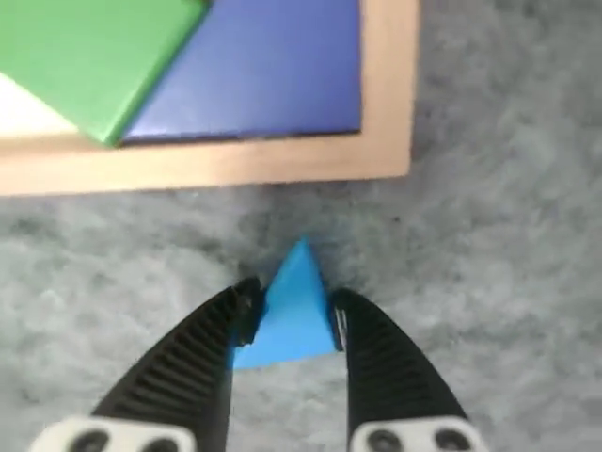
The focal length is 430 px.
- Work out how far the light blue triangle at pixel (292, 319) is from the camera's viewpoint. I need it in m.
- Maybe 0.115 m.
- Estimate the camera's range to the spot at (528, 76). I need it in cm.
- Approximately 8.9 cm.
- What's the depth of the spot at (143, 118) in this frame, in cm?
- That's 9.0 cm.
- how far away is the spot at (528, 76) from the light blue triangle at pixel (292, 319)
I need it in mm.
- 79 mm
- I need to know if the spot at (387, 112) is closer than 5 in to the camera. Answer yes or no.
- yes
